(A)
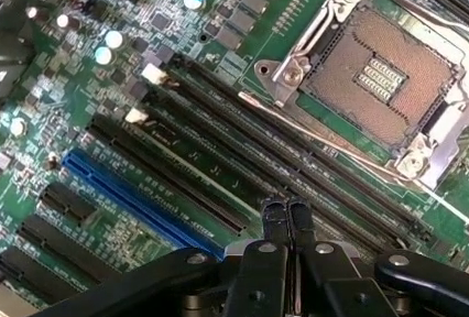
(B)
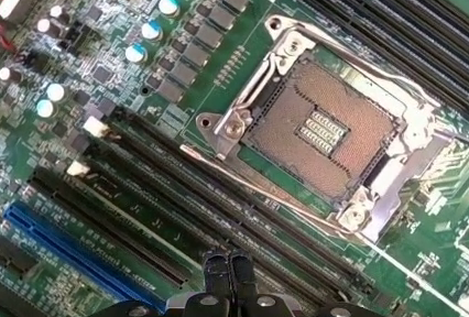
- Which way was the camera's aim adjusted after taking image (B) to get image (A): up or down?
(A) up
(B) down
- (B) down
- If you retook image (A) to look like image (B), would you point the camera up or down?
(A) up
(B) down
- (A) up
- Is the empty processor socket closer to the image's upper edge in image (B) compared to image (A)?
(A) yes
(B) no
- (B) no
